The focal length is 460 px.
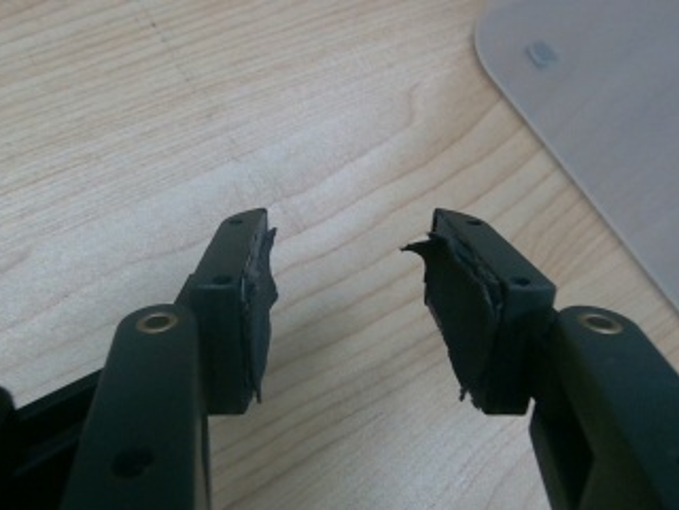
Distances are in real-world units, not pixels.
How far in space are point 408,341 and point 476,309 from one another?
5.1 cm

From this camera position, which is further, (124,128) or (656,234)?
(656,234)

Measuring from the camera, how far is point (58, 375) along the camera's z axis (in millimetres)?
112

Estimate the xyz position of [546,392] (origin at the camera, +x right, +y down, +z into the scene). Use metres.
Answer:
(0.034, 0.022, 0.077)

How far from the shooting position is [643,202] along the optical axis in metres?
0.169

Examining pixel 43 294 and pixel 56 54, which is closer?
pixel 43 294

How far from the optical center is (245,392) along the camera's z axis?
8.1cm

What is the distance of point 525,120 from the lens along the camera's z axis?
0.172 m

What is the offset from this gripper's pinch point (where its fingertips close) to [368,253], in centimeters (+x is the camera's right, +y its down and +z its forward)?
(0.9, 0.4, 3.3)

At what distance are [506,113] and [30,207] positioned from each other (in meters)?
0.160

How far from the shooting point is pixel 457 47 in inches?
7.00

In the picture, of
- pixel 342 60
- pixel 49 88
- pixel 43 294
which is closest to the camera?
pixel 43 294

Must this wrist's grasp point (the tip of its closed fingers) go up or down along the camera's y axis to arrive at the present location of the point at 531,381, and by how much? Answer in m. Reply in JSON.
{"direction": "down", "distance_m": 0.027}

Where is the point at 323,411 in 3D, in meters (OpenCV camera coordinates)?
(-0.004, 0.041, 0.122)

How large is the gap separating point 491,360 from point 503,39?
148 mm

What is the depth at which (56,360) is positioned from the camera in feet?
0.371

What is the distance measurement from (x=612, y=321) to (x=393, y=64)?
0.125m

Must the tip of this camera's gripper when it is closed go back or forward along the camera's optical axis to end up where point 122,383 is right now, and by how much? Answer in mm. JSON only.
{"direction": "back", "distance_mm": 48}

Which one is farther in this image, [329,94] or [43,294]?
[329,94]

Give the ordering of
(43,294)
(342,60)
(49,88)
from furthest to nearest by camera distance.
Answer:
(342,60) → (49,88) → (43,294)

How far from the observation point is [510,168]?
0.163 m

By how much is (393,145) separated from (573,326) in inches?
3.81

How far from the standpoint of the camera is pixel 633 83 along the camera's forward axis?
190 mm

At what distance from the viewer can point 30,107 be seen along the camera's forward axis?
135 millimetres

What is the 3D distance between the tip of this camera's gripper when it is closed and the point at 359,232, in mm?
35

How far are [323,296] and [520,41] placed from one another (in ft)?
0.434

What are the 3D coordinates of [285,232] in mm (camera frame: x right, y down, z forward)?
(-16, -7, 138)
